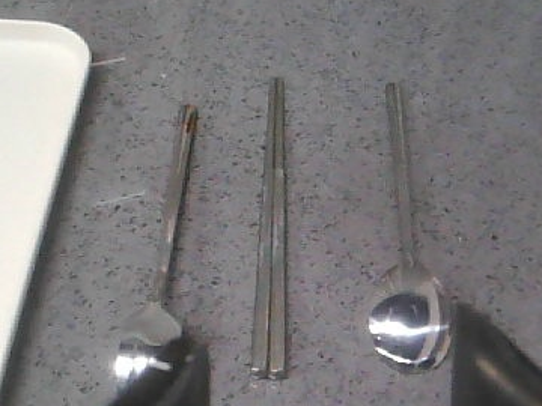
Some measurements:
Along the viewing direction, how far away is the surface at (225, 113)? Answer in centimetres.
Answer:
approx. 40.5 cm
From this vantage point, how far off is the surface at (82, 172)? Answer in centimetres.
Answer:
approx. 37.3 cm
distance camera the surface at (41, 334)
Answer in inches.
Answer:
approx. 12.4 in
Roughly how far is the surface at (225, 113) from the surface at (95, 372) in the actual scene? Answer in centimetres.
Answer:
approx. 16.0 cm
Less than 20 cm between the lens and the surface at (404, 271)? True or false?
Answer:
false
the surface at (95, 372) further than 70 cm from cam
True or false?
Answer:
false
